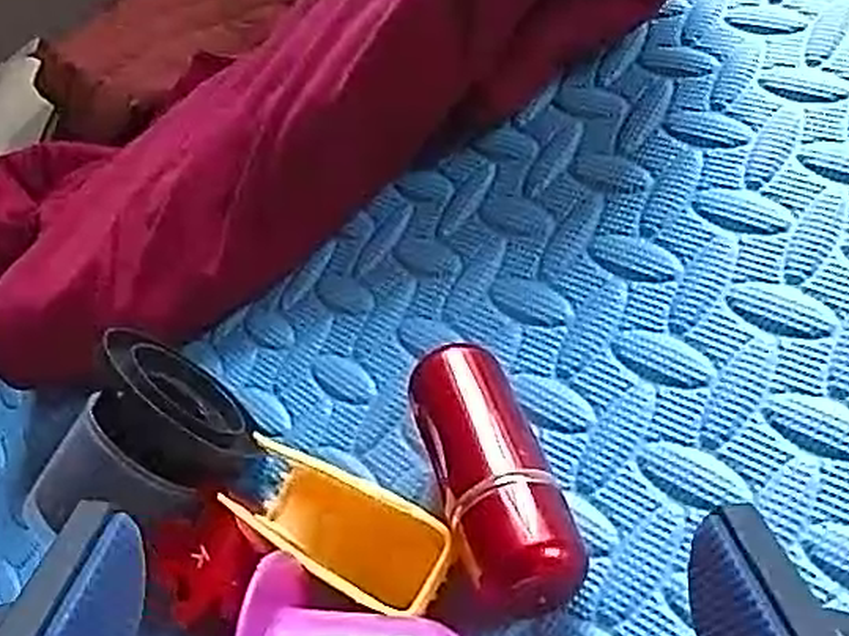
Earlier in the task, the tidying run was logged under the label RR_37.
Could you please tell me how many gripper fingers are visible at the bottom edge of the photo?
Two fingers
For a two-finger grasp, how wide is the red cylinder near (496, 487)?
It measures about 26 mm.
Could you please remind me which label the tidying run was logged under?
The tidying run was logged under the label RR_37.
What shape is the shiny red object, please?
It is a cylinder with rounded edges.
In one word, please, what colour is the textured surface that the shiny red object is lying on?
Blue
